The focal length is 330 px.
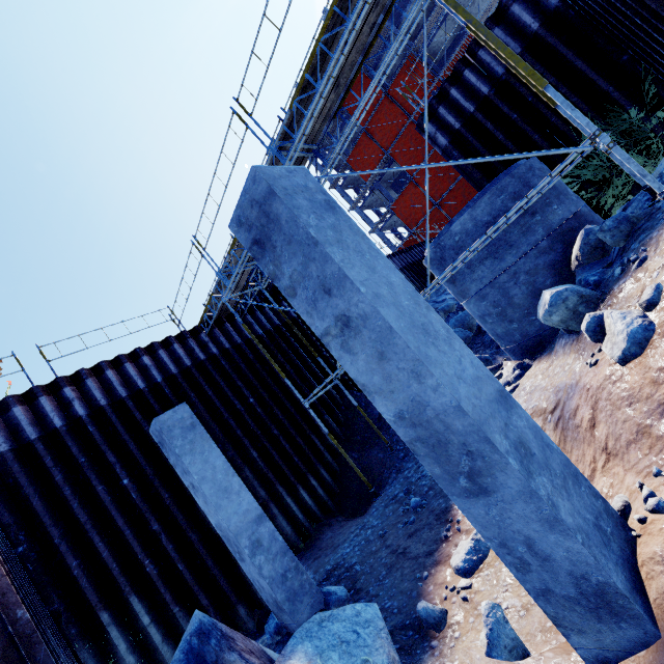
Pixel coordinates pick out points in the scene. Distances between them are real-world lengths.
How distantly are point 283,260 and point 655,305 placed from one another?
3525mm

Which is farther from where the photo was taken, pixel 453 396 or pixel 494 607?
pixel 494 607

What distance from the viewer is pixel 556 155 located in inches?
339

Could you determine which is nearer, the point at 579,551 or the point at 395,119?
the point at 579,551

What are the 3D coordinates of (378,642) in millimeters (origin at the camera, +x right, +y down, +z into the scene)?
(465, 3130, 3344)

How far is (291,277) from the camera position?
8.61 feet

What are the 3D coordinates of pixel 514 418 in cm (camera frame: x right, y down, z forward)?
(129, 62, 236)

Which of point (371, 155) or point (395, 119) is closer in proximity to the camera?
point (395, 119)

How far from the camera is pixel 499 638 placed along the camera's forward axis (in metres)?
2.59

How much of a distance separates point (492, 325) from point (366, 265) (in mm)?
6590

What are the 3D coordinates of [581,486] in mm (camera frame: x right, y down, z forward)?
(1741, 1075, 2316)

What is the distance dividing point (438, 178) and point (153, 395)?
114ft

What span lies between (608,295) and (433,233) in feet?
115

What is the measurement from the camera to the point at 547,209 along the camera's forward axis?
6.78 metres

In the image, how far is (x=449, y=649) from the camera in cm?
340

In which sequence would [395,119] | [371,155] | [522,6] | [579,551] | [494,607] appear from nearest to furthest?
[579,551] < [494,607] < [522,6] < [395,119] < [371,155]

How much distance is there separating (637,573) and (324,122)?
28.2 ft

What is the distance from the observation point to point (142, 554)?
7.50m

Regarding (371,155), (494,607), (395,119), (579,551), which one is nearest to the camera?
(579,551)

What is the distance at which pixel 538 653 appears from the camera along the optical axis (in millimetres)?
2576

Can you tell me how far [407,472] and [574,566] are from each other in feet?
22.6

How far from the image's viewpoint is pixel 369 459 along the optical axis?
35.2 feet

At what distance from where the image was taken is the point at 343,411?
1267 centimetres
